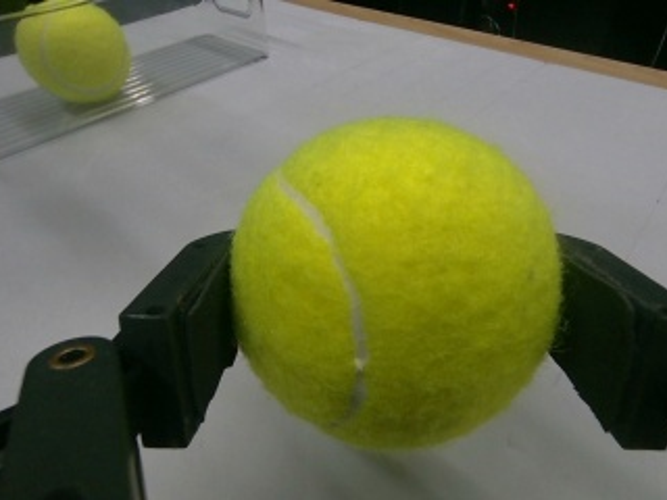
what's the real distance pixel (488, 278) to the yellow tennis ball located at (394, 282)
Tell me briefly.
Straight line: 1.3 centimeters.
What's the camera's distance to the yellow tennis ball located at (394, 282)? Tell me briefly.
Somewhere near 6.3 centimeters.
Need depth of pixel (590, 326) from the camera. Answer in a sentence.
That's 7.5 centimeters.
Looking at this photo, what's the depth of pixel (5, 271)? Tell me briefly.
Somewhere near 20.4 centimeters.
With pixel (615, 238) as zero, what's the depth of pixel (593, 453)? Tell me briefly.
About -7.0 centimeters.
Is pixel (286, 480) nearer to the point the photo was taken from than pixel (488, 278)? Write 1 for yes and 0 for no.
0
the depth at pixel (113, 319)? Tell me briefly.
Roughly 18.2 centimeters.
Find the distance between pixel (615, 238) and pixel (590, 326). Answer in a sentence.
The distance is about 15.7 centimeters.
